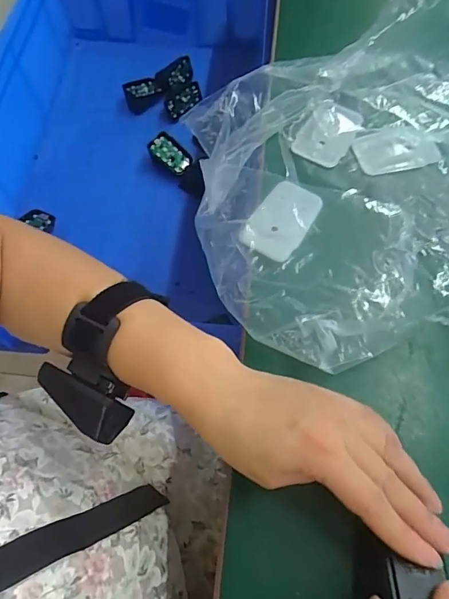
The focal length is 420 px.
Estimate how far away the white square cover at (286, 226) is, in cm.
33.0
